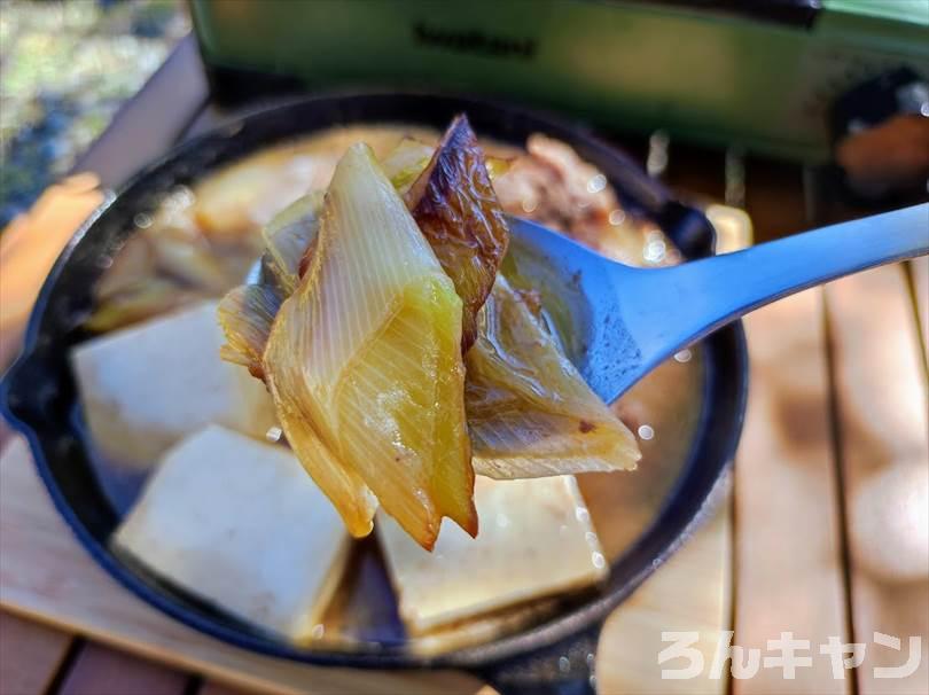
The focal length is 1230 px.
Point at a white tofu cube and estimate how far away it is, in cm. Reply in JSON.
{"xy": [240, 531], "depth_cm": 30.8}
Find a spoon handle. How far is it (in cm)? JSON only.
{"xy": [764, 276], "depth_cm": 28.4}
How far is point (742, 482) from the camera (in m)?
0.337
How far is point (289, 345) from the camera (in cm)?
24.0
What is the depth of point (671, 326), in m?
0.284
